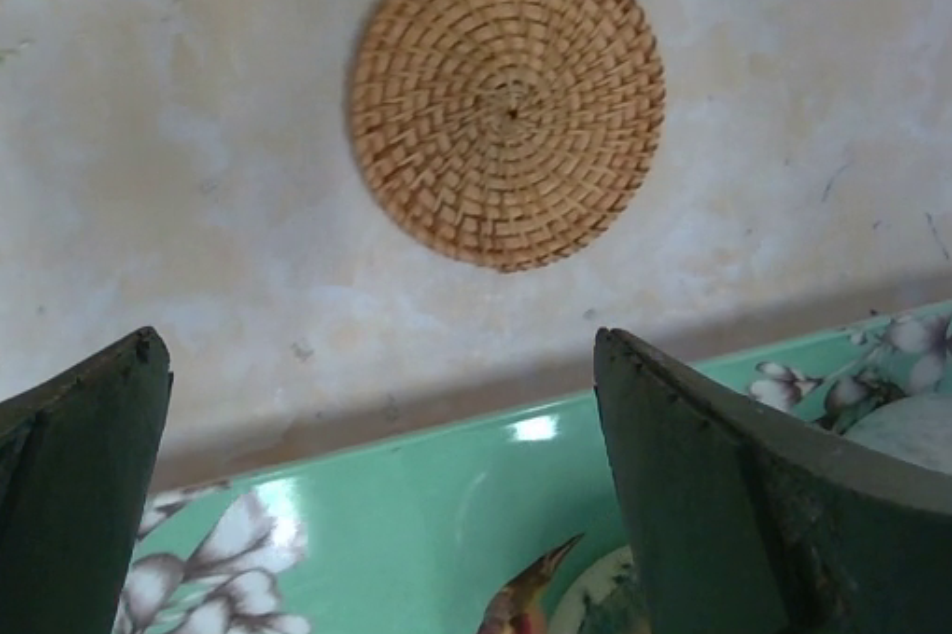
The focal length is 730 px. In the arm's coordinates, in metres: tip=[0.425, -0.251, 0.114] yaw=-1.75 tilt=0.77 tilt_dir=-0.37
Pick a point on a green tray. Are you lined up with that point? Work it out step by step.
Green tray: at (389, 526)
Spot straight below the gripper: (334, 281)
Error right in the picture ≈ 0.019 m
Error up in the picture ≈ -0.089 m
Picture right, in the arm's axes = (cos(yaw), sin(yaw)) = (cos(-1.75), sin(-1.75)) = (-0.178, -0.984)
Picture up, in the arm's axes = (-sin(yaw), cos(yaw)) = (0.984, -0.178)
Move = error right · picture right + error up · picture up = 0.019 · (-0.178, -0.984) + (-0.089) · (0.984, -0.178) = (-0.091, -0.003) m
New position = tip + move = (0.425, -0.251) + (-0.091, -0.003) = (0.334, -0.254) m
Distance to move = √((-0.091)² + (-0.003)²) = 0.091 m
Lined up (within 0.02 m)? 0.091 ≥ 0.02, so no
